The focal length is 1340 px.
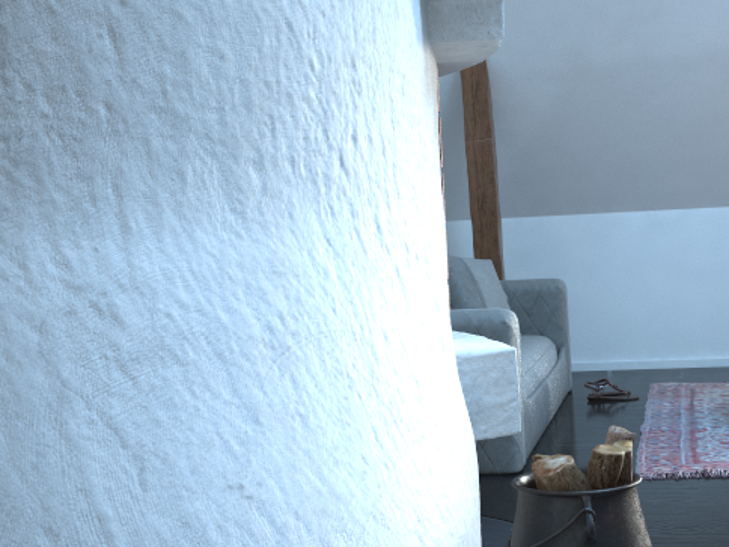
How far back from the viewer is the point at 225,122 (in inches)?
87.6

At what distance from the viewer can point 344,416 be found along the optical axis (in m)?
2.18

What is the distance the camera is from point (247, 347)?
2.10 m

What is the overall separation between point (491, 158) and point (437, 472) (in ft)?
17.2

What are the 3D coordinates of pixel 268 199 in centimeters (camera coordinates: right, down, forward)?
(-16, -13, 228)

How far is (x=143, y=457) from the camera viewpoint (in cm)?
188

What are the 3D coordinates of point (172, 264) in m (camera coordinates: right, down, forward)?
(-0.30, -0.02, 2.09)

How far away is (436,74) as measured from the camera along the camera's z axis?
3194 mm

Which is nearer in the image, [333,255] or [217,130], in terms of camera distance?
[217,130]

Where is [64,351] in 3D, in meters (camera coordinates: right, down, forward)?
(-0.42, 0.11, 1.92)

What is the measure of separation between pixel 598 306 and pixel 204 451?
20.9 ft

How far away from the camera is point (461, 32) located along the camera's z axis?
2994 mm

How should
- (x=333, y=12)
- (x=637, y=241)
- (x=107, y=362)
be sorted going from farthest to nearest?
(x=637, y=241)
(x=333, y=12)
(x=107, y=362)

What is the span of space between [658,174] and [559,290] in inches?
45.9

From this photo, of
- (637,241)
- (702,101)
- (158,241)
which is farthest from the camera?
(637,241)

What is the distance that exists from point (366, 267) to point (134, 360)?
599 millimetres

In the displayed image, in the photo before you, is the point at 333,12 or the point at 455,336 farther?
the point at 455,336

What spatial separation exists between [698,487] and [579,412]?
1882 millimetres

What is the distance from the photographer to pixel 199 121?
7.18 feet

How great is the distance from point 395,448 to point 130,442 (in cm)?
54

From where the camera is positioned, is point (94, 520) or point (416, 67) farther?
point (416, 67)

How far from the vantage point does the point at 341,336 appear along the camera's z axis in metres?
2.29

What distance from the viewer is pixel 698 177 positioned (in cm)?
776
